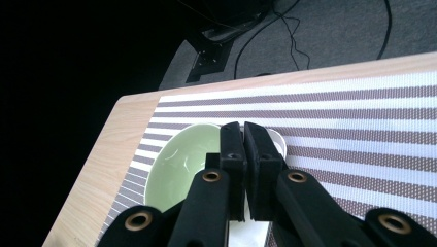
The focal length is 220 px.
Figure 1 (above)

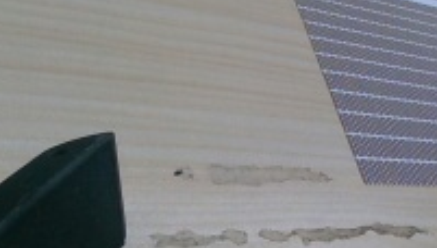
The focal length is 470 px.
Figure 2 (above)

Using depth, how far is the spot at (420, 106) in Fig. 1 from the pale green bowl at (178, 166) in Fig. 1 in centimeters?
24.8 cm.
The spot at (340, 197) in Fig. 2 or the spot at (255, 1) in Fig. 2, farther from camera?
The spot at (255, 1) in Fig. 2.
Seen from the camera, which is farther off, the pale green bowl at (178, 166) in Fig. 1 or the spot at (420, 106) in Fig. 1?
The pale green bowl at (178, 166) in Fig. 1.
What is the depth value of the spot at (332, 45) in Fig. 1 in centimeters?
110.9 cm.
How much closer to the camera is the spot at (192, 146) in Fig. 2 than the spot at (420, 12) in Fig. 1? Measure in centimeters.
76.4 cm.
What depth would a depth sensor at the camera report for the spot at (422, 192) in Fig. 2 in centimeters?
18.1 cm.
